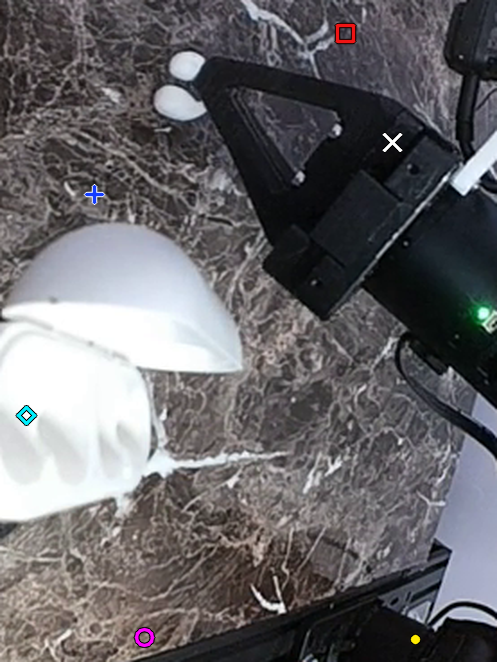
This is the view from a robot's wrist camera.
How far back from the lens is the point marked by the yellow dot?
44.3 cm
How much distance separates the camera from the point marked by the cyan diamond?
6.7 cm
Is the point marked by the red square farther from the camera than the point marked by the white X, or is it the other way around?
the point marked by the red square
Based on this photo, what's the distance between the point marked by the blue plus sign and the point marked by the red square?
18.3 cm
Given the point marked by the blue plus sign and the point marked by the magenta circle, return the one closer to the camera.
the point marked by the blue plus sign
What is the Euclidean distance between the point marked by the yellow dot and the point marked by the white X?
41.3 cm
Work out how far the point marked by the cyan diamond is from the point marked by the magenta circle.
27.3 cm
